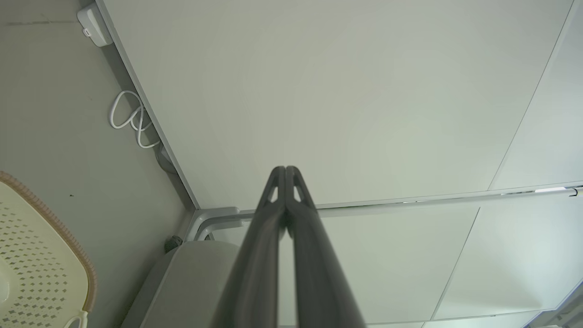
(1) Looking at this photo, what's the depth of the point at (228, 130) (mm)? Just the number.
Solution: 715
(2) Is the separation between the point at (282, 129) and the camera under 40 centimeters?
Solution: No.
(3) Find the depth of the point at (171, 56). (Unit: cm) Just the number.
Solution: 59.3
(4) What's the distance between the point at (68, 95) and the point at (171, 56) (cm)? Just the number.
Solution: 25.5
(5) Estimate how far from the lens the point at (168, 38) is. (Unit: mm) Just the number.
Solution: 567
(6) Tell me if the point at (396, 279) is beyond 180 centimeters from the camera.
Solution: No.
